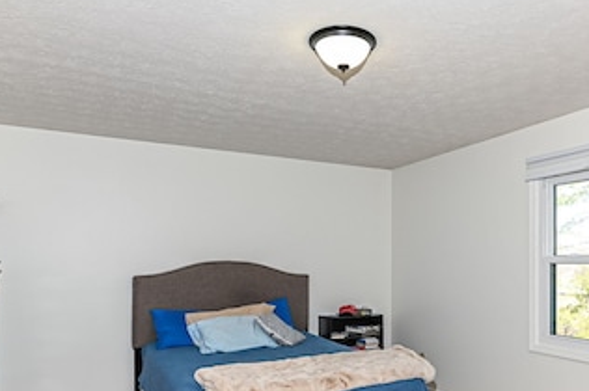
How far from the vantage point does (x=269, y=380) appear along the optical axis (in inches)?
114

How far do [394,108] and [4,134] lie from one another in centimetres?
301

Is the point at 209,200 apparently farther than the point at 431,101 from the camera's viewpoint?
Yes

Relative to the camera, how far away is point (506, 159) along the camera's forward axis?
4.19 m

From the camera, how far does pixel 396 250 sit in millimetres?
5671

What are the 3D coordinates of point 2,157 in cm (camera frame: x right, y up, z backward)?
(-220, 26, -451)

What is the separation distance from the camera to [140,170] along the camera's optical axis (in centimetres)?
486

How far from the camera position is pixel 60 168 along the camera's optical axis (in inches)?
182

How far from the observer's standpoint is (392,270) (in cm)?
572

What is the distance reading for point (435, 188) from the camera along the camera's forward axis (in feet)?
16.7

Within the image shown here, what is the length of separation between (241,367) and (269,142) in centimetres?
216

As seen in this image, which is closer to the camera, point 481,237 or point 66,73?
point 66,73

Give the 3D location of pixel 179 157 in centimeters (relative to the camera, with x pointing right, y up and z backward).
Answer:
(-98, 31, -501)

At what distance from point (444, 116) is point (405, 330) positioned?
254cm

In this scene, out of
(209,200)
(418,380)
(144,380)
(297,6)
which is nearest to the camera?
(297,6)

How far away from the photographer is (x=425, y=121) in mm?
3940

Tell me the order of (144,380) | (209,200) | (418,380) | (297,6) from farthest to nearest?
(209,200) → (144,380) → (418,380) → (297,6)

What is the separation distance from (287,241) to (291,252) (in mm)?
118

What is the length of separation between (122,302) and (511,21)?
3750 mm

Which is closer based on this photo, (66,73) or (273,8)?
(273,8)

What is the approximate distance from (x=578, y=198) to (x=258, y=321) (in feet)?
8.76

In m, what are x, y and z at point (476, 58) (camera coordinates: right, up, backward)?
(0.94, 0.70, -2.75)

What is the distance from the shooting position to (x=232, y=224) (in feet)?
16.9
